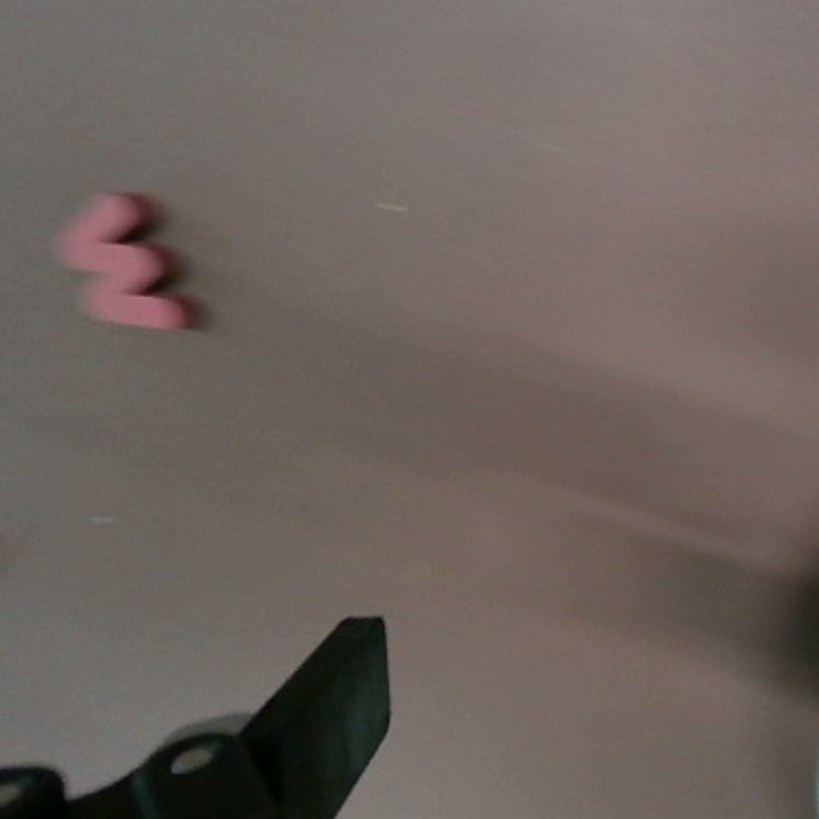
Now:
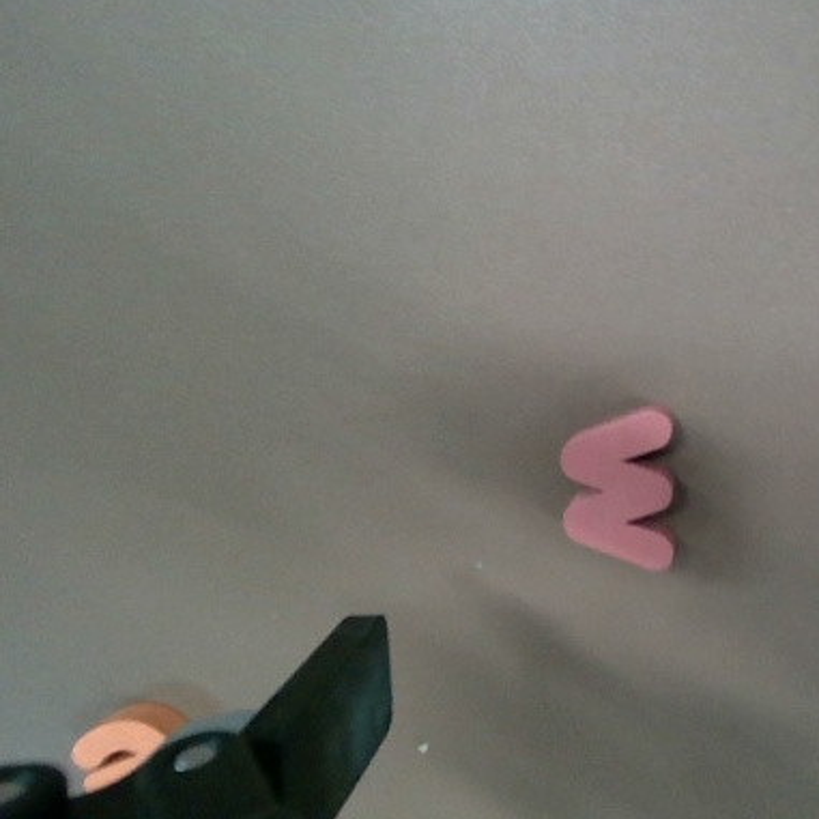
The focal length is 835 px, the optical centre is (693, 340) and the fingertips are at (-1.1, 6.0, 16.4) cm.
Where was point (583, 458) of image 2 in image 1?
[70, 247]
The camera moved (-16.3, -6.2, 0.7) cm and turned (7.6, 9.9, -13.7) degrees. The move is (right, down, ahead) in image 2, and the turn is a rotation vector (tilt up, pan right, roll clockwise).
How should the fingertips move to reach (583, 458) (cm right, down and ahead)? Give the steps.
In image 1: (70, 247)
Lens distortion: small
Corrected for the turn = (70, 247) rotated by (-7.6, -9.9, 13.7) degrees = (-138, 168)
Disparity in x = -138 - 583 = -721 px
Pixels from centre = -138 - 693 = -831 px
Depth = (focal length * move right - pixels from centre * move ahead) / disparity = (835 * (-16.3) - (-831) * 0.7) / (-721) = (-13610.5 - (-581.7)) / (-721) = -13028.8 / (-721) = 18.1 cm
Right of the camera = (x - centre x) * depth / focal length = (583 - 693) * 18.1 / 835 = -2.4 cm
Down from the camera = (y - centre y) * depth / focal length = (458 - 340) * 18.1 / 835 = 2.6 cm
From the fingertips = (right, down, depth) - fingertips = (-2.4, 2.6, 18.1) - (-1.1, 6.0, 16.4) = (-1.3, -3.4, 1.7) cm
If I closed now, would that point be between the fingertips? no
